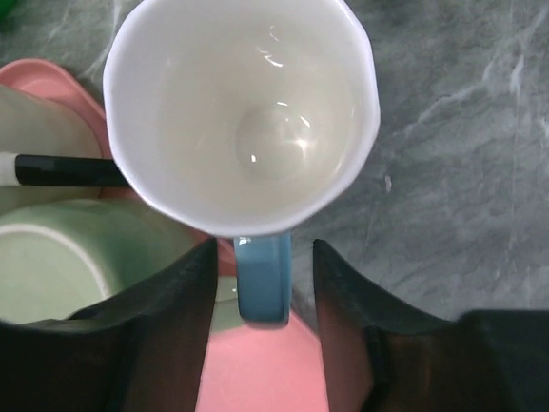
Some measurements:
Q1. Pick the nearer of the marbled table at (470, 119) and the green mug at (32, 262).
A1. Pretty sure it's the green mug.

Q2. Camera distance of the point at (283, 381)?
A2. 22.1 cm.

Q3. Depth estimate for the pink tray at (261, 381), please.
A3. Around 22.2 cm.

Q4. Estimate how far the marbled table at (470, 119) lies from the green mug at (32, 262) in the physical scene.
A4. Around 22.4 cm.

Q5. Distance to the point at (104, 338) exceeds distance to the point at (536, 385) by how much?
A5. Just about 2.6 cm.

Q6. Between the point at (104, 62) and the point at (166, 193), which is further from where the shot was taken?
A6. The point at (104, 62), I'd say.

